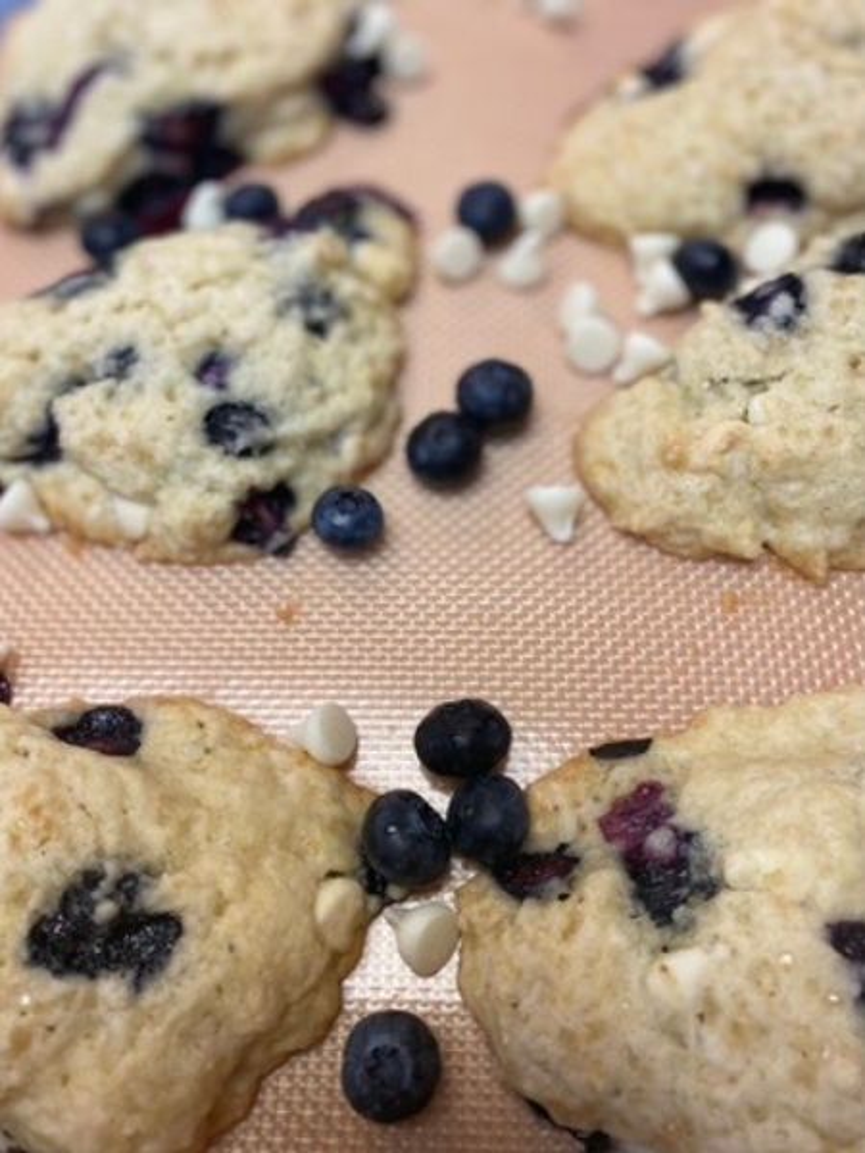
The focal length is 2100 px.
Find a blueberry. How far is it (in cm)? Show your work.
Location: (391, 1067)
Edges: (377, 1121), (402, 1013)
Span in the image = sqrt((402 - 377)**2 + (1121 - 1013)**2) = 111 px
True span ~ 1.4 cm
Distance = focal length * true span / span in the image = 2100 * 1.4 / 111 = 26.5 cm
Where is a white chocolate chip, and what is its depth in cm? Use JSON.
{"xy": [425, 936], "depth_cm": 27.2}
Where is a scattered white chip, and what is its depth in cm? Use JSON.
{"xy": [341, 911], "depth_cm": 27.1}
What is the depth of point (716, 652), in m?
0.29
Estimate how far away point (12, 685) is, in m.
0.29
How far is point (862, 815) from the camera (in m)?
0.26
